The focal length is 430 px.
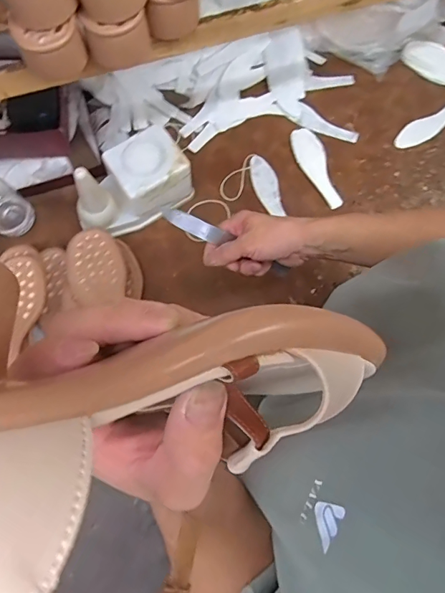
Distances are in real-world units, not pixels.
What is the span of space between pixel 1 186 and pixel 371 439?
0.640 meters

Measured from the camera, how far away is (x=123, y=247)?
73.1cm

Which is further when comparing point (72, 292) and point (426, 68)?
point (426, 68)

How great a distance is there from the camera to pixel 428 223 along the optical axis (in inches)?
17.09

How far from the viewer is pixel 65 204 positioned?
2.476 feet

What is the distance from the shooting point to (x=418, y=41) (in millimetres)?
830

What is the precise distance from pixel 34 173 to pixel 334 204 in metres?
0.559

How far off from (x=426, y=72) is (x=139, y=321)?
0.932m

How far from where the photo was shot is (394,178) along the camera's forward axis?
2.605 ft

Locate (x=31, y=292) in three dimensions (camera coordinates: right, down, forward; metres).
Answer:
(-0.306, -0.009, 0.674)

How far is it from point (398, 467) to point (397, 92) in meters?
0.812

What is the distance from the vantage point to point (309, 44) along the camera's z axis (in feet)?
2.712

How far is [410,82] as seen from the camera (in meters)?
0.847

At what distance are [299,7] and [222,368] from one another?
0.496m

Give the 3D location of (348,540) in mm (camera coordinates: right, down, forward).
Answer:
(64, 123, 237)

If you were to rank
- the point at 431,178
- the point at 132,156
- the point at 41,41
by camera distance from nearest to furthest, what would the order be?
1. the point at 41,41
2. the point at 132,156
3. the point at 431,178

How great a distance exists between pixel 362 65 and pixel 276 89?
7.59 inches

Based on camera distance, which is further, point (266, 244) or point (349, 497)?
point (266, 244)

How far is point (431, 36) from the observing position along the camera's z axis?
86.9 cm

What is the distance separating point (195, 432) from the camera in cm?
16.7

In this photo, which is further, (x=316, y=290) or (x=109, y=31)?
(x=316, y=290)

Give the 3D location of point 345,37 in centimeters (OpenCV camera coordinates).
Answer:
(24.4, -51.5, 82.3)

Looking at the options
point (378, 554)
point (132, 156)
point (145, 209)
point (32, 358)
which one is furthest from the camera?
point (145, 209)
